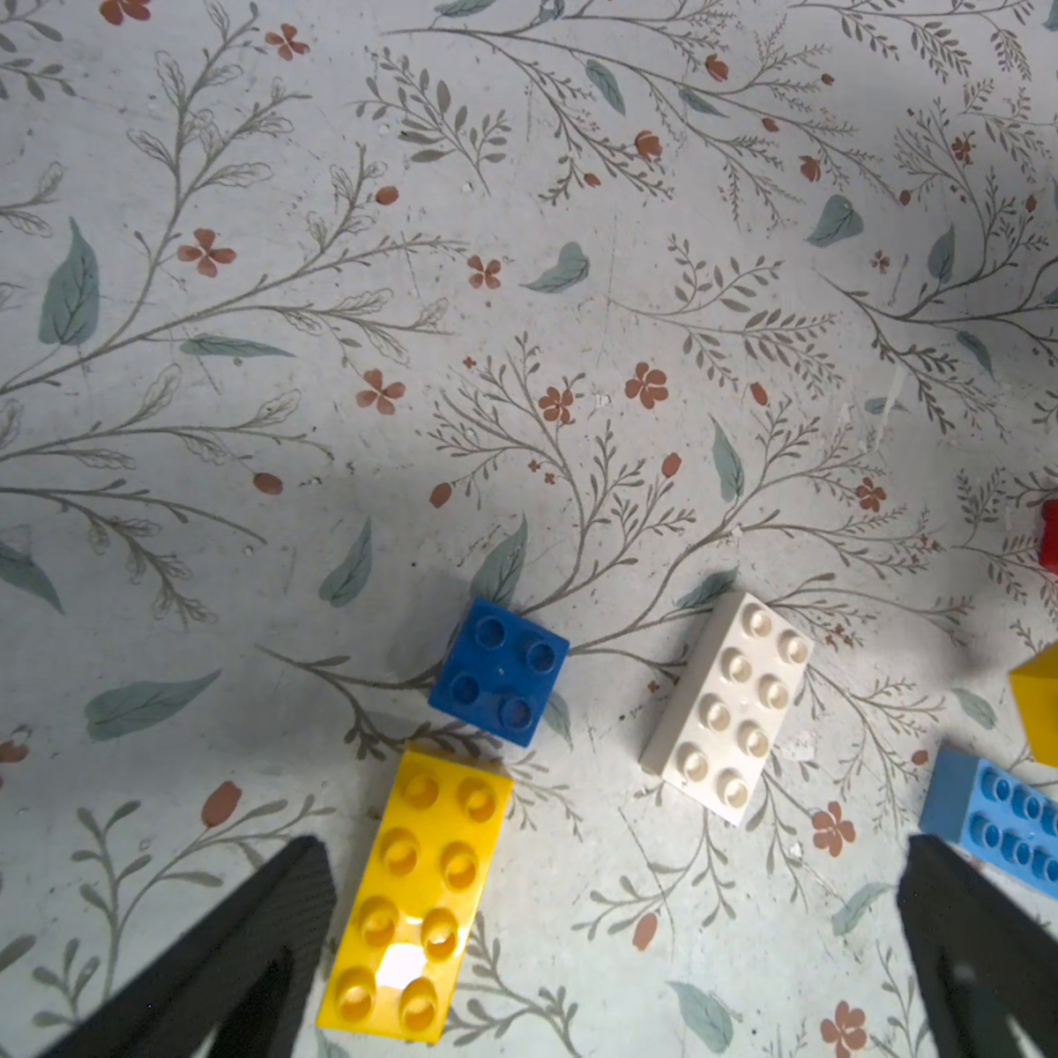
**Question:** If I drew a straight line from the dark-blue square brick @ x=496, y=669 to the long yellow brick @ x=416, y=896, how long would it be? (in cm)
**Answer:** 5.9 centimeters

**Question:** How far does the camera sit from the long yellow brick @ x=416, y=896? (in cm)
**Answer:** 16.0 centimeters

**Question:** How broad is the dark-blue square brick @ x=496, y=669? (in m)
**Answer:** 0.032 meters

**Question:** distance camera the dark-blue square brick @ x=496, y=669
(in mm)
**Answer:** 172 millimeters

